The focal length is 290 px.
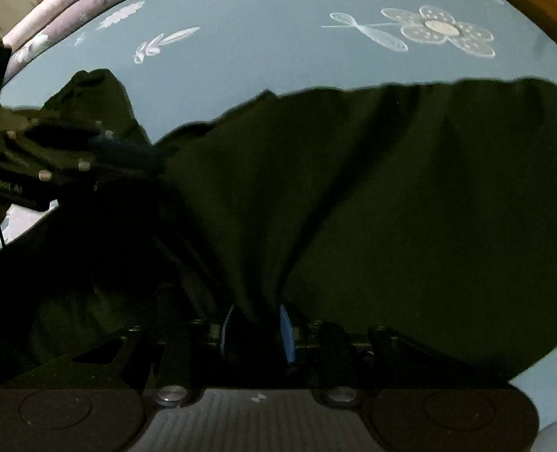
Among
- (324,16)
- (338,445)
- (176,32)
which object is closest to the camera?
(338,445)

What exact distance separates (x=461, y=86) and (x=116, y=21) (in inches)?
31.50

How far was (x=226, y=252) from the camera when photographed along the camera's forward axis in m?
0.161

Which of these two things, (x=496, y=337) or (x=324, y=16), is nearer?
(x=496, y=337)

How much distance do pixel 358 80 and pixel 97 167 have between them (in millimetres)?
234

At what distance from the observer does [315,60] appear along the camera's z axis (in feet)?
0.881

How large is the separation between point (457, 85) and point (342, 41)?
150mm

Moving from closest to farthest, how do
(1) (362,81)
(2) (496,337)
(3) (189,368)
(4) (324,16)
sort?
(3) (189,368), (2) (496,337), (1) (362,81), (4) (324,16)

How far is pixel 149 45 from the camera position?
0.377m

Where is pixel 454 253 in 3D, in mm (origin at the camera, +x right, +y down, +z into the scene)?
(108, 15, 151)

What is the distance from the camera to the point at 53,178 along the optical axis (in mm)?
115

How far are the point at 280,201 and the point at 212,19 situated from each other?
38.7cm

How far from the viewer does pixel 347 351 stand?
77 millimetres

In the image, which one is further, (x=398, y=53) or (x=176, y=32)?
(x=176, y=32)

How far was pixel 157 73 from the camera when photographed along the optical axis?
1.055 ft

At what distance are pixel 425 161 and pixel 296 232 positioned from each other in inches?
4.02

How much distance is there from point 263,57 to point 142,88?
16.0cm

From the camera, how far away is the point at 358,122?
194 mm

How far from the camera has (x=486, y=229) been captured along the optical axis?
149mm

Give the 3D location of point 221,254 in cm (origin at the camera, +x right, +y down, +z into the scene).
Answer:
(-3.3, 1.6, 16.1)

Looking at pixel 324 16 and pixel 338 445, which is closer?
pixel 338 445

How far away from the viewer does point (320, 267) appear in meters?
0.163

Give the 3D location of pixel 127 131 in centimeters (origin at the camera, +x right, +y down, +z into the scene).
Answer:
(-16.0, -10.6, 26.8)
